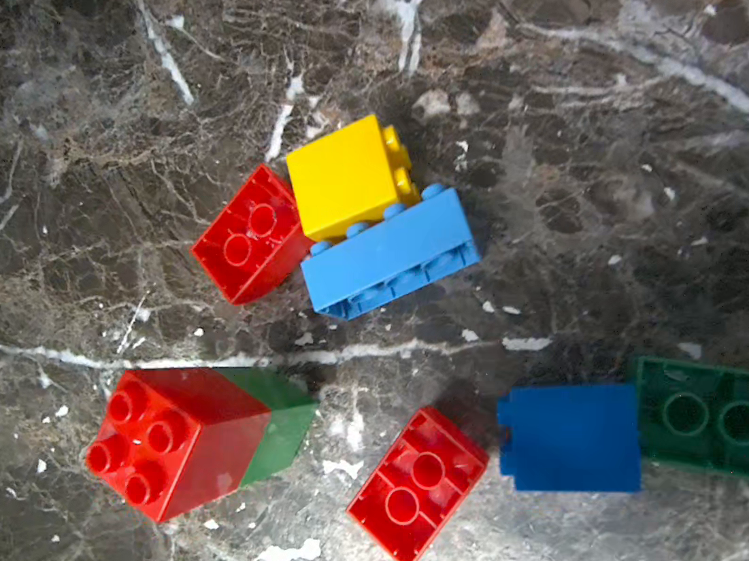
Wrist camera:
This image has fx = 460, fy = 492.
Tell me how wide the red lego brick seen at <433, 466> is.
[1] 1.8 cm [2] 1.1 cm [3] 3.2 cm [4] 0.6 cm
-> [3] 3.2 cm
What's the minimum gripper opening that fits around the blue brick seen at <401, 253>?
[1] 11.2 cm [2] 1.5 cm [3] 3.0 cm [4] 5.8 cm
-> [3] 3.0 cm
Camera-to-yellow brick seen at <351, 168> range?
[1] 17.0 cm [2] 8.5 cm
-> [1] 17.0 cm
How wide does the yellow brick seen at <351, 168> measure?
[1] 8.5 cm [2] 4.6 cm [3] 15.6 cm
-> [2] 4.6 cm
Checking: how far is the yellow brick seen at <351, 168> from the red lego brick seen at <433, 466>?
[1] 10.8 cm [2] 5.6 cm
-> [1] 10.8 cm
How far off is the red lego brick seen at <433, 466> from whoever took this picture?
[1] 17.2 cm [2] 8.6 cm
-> [1] 17.2 cm
